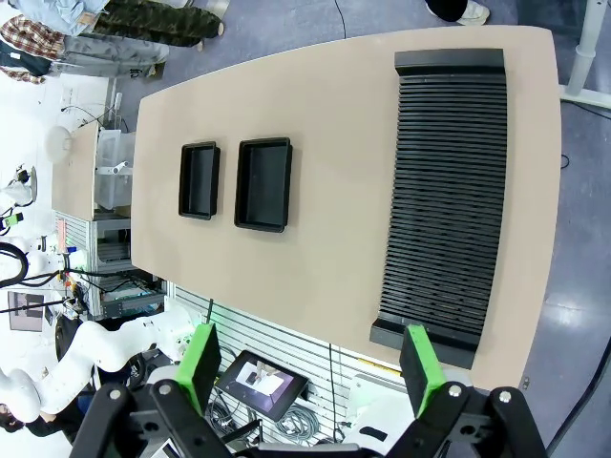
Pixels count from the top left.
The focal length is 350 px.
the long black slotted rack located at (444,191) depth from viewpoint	0.489 m.
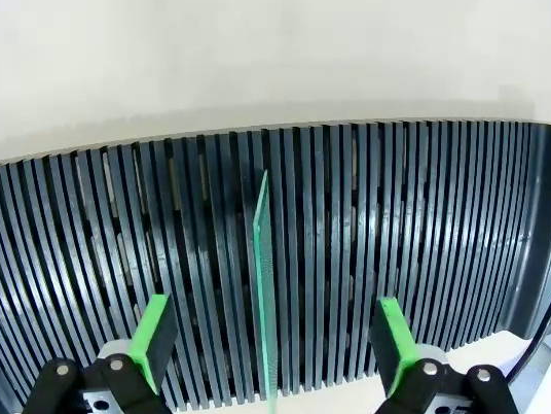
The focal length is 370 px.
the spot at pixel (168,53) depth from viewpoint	0.175 m.
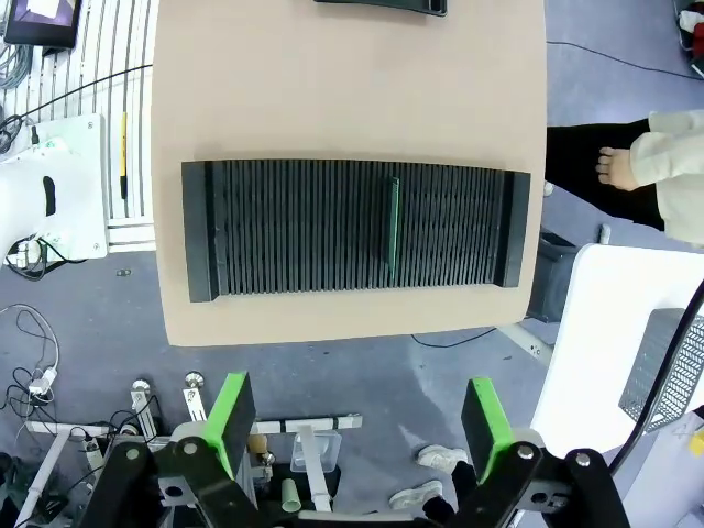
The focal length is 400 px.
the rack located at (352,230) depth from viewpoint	0.527 m.
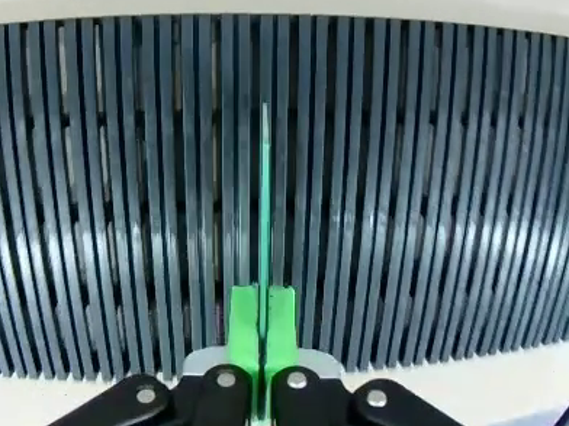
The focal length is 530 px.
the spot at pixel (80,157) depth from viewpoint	0.206 m.
